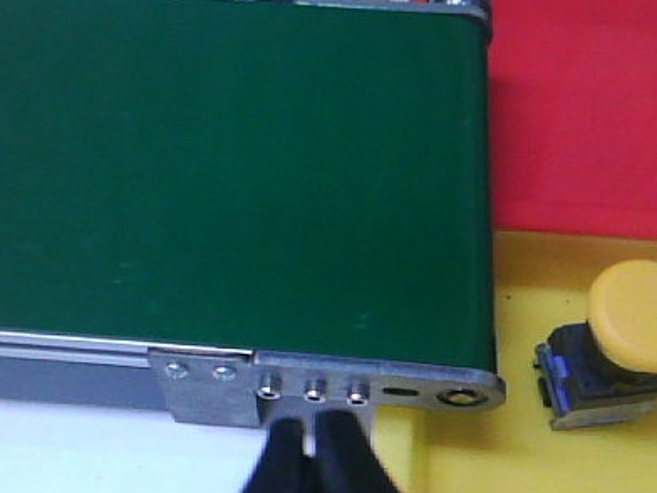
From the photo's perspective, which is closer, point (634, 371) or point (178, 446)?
point (634, 371)

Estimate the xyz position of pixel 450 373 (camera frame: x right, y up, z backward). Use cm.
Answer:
(3.8, -4.0, -25.9)

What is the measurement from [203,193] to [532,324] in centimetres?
14.8

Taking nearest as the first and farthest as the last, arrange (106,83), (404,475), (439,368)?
(439,368), (404,475), (106,83)

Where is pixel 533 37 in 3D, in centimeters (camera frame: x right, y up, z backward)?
(10.3, 10.4, -41.9)

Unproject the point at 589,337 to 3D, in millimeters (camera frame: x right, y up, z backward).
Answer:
(87, -30, -278)

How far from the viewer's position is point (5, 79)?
309 millimetres

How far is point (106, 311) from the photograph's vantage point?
26.5 centimetres

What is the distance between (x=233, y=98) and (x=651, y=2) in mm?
246

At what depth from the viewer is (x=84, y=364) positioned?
0.893ft

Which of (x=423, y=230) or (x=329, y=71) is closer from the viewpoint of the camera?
(x=423, y=230)

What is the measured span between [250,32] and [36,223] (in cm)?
11.2

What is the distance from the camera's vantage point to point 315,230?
283 millimetres

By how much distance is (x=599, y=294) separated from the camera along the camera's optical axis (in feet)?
0.87

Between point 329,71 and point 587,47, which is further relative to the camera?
point 587,47

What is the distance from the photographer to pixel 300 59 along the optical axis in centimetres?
31.9

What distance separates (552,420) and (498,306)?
5.1 cm

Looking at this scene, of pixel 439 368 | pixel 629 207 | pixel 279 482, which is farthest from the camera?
pixel 629 207

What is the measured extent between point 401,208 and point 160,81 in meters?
0.10

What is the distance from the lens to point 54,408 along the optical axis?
321 mm

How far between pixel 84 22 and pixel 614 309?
22.3cm

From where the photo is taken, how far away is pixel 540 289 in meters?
0.35

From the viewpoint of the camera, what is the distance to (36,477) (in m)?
0.31
